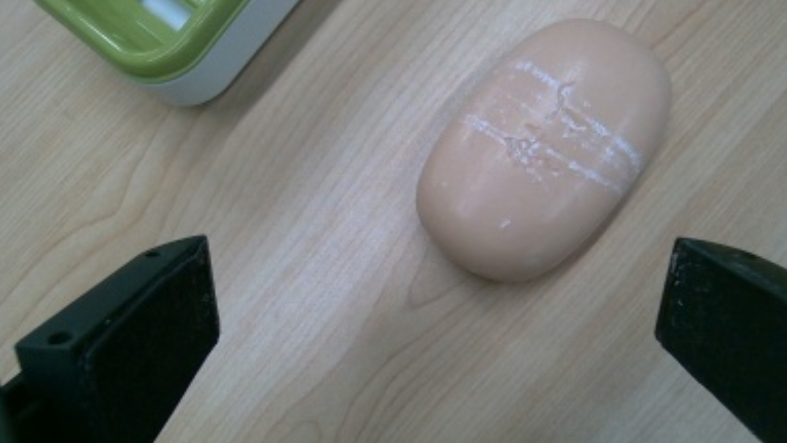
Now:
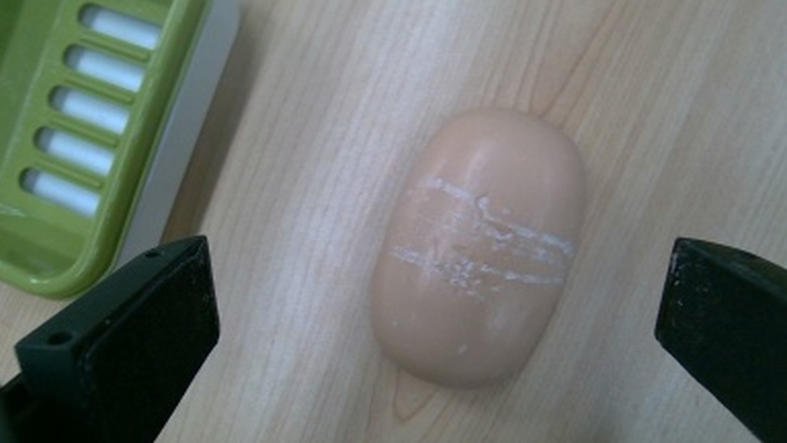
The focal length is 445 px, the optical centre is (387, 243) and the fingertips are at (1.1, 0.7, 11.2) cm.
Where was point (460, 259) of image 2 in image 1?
[529, 136]
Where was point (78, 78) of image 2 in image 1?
out of view
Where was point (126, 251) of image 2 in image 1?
[208, 59]
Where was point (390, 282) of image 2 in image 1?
[452, 145]
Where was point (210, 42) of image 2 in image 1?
out of view
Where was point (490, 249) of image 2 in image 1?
[561, 135]
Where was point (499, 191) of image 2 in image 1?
[584, 84]
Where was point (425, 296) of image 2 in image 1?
[483, 163]
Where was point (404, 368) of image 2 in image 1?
[436, 240]
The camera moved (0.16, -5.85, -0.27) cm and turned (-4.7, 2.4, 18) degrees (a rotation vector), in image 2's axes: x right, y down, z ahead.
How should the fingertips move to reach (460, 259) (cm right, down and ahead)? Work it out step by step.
Match in image 1: (529, 136)
Lens distortion: small
Corrected for the turn = (529, 136) rotated by (4.7, -2.4, -18) degrees = (466, 62)
Shift in y = 62 - 259 = -197 px
Pixels from centre = 62 - 243 = -181 px
Depth = (focal length · move down - pixels from centre · move ahead) / shift = (445 · (-5.85) - (-181) · (-0.27)) / (-197) = (-2603.25 - 48.87) / (-197) = -2652.12 / (-197) = 13.5 cm
Right of the camera = (x - centre x) · depth / focal length = (460 - 387) · 13.5 / 445 = 2.2 cm
Down from the camera = (y - centre y) · depth / focal length = (259 - 243) · 13.5 / 445 = 0.5 cm
From the fingertips = (right, down, depth) - fingertips = (2.2, 0.5, 13.5) - (1.1, 0.7, 11.2) = (1.1, -0.2, 2.3) cm
If I closed now, would that point be between the fingertips? no
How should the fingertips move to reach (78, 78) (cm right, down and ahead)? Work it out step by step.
Match in image 1: out of view, so can't triangulate
Depth by eye ≈ 17.6 cm
Right of the camera = (x - centre x) · depth / focal length = (78 - 387) · 17.6 / 445 = -12.2 cm
Down from the camera = (y - centre y) · depth / focal length = (78 - 243) · 17.6 / 445 = -6.5 cm
From the fingertips = (right, down, depth) - fingertips = (-12.2, -6.5, 17.6) - (1.1, 0.7, 11.2) = (-13.3, -7.2, 6.4) cm
If I closed now, would that point be between the fingertips? no
